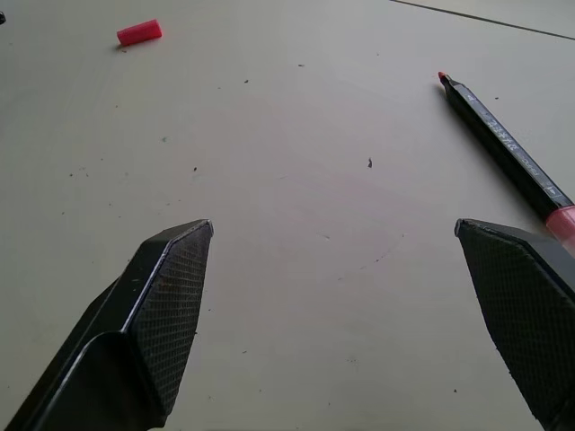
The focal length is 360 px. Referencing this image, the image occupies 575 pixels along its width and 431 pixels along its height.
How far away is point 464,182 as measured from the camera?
0.539 feet

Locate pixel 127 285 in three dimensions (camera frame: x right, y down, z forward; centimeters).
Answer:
(-2.8, 1.3, 6.3)

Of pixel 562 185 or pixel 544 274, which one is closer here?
pixel 544 274

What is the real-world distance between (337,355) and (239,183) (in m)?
0.092

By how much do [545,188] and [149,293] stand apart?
161 mm

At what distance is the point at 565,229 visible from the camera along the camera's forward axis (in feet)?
0.454

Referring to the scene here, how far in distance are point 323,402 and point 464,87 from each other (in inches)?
6.88

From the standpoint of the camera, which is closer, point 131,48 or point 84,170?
point 84,170

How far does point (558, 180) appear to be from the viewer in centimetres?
15.6

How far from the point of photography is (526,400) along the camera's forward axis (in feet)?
0.230

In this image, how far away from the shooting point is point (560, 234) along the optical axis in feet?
0.460

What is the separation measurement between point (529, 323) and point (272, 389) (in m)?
0.079

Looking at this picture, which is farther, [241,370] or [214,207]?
[214,207]

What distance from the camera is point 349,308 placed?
13.2 cm

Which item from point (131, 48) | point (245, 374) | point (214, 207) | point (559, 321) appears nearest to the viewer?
point (559, 321)

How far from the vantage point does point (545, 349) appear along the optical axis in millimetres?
64

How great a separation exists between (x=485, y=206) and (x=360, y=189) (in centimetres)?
5.5

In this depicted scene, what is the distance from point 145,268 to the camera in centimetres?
6.7

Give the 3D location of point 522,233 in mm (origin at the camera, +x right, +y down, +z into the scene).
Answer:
(52, 4, 76)

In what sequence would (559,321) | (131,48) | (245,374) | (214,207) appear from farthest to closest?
1. (131,48)
2. (214,207)
3. (245,374)
4. (559,321)

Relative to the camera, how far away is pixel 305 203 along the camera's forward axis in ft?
0.534

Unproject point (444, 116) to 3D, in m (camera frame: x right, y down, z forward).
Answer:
(0.088, -0.054, 0.191)
